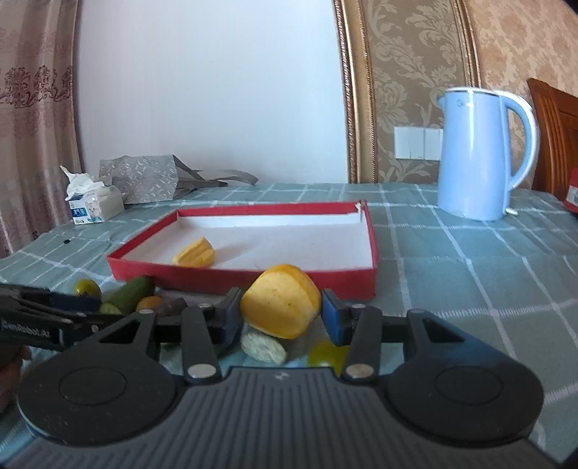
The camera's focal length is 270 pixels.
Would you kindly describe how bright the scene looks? The scene is brightly and fairly evenly lit.
I need to know which is nearer the camera, the light blue kettle at <481, 155> or the red tray at <356, 281>. Looks like the red tray.
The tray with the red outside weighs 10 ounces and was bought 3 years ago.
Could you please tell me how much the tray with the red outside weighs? The tray with the red outside weighs 10 ounces.
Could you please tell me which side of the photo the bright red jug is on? The jug is light blue, on the right.
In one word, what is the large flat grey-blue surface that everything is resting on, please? Table
Say the depth of the yellow fruit chunk at <281, 305>. I'd say 12.9 cm.
What distance is the tissue box at <95, 206> from the camera at? Looks like 54.4 cm.
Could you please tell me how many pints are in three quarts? Six pints
